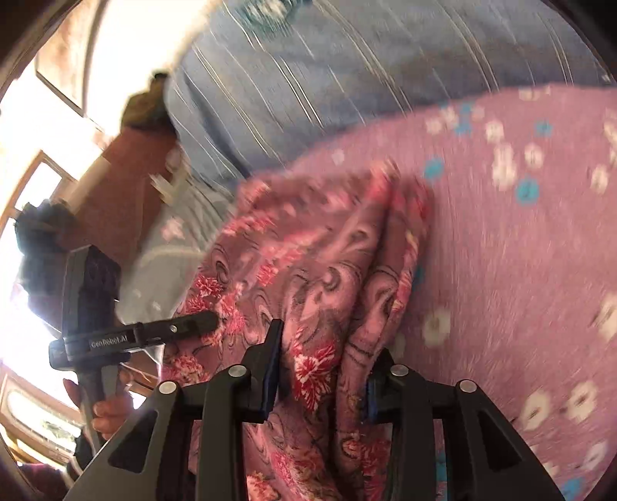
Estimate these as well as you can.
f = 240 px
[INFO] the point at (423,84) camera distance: 26.5 cm.
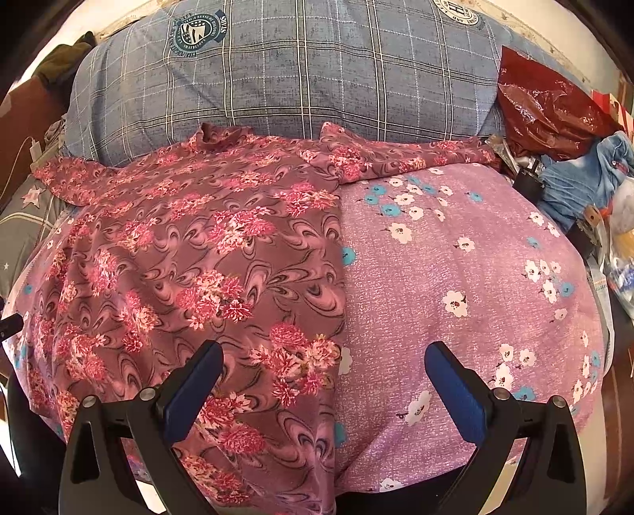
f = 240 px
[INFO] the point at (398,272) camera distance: 20.7 cm.
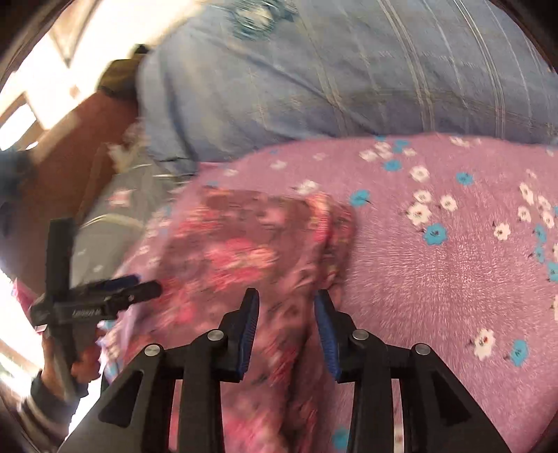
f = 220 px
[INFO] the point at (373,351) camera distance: 6.5 cm.
